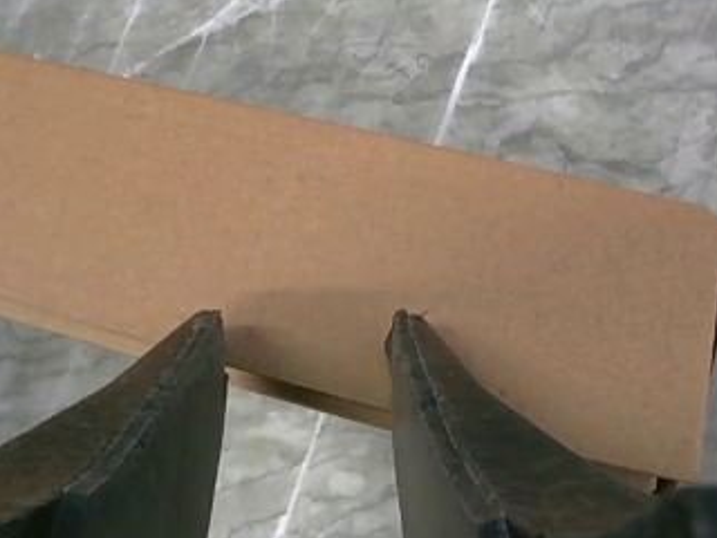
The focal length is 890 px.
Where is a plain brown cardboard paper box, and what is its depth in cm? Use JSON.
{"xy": [68, 200], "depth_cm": 16.3}
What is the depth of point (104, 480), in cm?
8.0
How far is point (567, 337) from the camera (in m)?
0.15
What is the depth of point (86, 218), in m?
0.16
